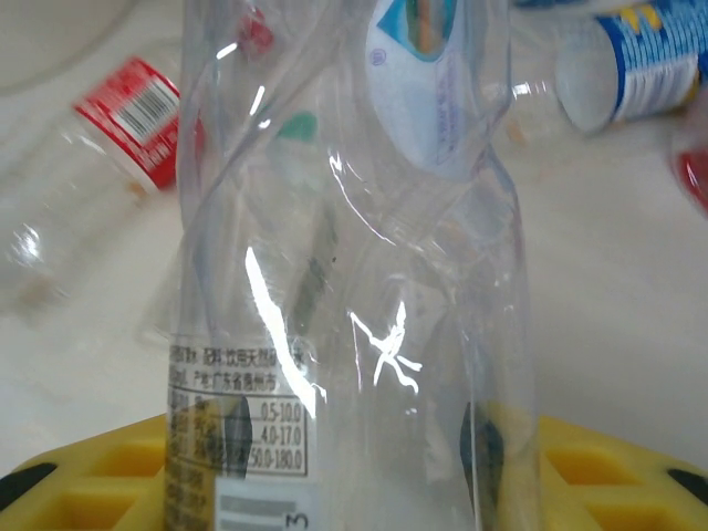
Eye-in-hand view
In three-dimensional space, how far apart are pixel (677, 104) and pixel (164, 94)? 10.4in.
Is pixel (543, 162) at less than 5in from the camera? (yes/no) No.
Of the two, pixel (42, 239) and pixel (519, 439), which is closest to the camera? Pixel (519, 439).
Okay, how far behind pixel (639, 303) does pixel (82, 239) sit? 2.7in.
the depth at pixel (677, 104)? 8.4in.
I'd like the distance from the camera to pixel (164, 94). 9.3in.
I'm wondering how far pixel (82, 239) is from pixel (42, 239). 1.1in.
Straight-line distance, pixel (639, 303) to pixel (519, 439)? 6.4in.
